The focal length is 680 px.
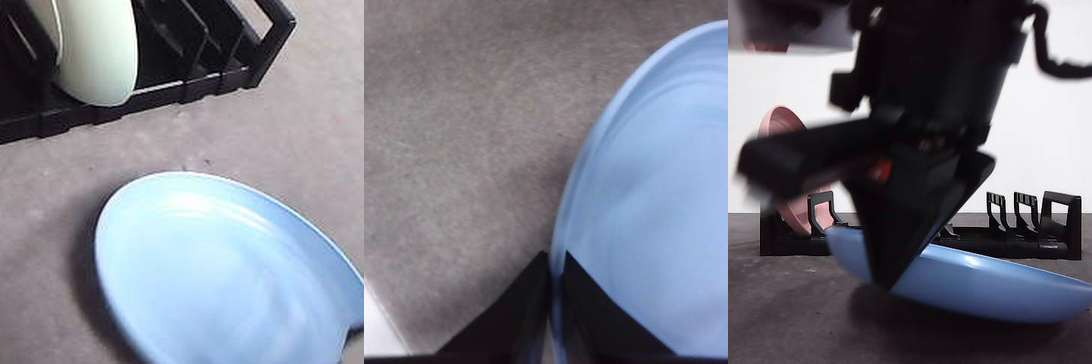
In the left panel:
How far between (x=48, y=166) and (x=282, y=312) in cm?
19.0

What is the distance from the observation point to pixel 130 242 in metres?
0.446

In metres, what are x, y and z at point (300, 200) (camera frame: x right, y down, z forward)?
(0.097, 0.015, 0.547)

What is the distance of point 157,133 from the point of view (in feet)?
1.752

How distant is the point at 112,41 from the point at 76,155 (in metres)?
0.132

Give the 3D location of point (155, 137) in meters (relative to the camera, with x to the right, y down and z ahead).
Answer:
(-0.020, -0.034, 0.530)

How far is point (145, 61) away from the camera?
56.9 cm

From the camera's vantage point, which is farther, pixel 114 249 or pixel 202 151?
pixel 202 151

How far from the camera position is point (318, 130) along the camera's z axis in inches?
24.00

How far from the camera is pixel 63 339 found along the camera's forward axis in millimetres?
404

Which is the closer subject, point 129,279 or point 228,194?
point 129,279

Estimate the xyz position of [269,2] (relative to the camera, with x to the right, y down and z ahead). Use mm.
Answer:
(74, -152, 565)

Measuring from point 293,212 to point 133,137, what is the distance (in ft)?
0.442

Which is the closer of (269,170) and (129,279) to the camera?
(129,279)

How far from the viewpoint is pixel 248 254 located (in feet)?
1.573

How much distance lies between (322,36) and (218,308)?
1.223ft

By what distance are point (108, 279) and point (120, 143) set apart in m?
0.130

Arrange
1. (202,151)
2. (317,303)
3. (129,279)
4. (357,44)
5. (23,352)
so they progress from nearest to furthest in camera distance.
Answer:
(23,352), (129,279), (317,303), (202,151), (357,44)

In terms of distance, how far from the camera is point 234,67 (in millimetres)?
579

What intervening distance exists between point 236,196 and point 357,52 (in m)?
0.304

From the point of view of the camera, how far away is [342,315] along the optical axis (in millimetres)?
458

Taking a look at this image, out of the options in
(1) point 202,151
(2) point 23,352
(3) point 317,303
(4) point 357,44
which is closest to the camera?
(2) point 23,352

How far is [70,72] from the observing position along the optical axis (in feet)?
1.405
